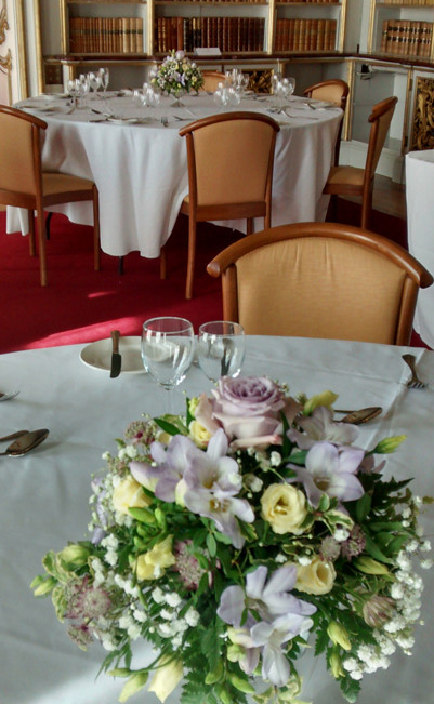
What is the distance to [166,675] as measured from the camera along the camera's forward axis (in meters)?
0.72

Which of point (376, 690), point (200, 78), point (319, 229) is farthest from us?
point (200, 78)

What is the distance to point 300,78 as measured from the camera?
299 inches

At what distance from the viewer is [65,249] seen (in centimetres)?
513

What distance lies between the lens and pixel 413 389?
1510 millimetres

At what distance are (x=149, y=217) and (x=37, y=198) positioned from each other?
58 cm

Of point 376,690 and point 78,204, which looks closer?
point 376,690

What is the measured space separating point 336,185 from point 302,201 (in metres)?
0.37

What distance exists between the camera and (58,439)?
1328 millimetres

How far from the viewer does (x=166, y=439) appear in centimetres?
81

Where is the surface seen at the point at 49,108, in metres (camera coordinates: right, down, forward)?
(-0.96, -1.39, 4.83)

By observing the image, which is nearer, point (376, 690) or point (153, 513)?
point (153, 513)

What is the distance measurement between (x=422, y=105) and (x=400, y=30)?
0.88m

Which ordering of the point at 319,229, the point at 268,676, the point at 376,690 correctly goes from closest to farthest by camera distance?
the point at 268,676
the point at 376,690
the point at 319,229

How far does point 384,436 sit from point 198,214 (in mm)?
3016

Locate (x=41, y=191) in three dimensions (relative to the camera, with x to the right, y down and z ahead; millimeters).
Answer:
(-886, -809, 4284)

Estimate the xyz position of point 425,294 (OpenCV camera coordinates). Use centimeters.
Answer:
(86, -24, 351)

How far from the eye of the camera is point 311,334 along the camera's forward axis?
77.9 inches

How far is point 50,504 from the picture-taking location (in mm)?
1164

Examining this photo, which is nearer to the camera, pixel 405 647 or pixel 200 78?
pixel 405 647

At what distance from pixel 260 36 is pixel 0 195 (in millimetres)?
3684

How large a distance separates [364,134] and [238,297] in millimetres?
5857

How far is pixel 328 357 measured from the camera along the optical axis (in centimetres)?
162
